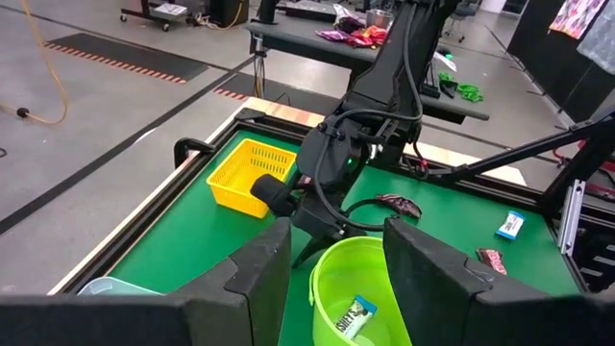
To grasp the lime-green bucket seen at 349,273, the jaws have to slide right.
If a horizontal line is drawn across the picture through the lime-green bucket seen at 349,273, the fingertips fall above it.
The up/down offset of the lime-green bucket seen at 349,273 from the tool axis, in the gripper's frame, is 209 mm down.
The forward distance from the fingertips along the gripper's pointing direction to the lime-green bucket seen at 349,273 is 250 mm.
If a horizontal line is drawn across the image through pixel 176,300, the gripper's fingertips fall above it.
